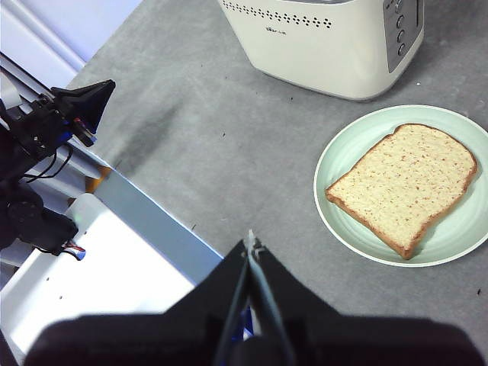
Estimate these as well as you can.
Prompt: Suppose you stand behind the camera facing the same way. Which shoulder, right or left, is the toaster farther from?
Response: left

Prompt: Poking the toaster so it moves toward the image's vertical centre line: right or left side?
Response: right

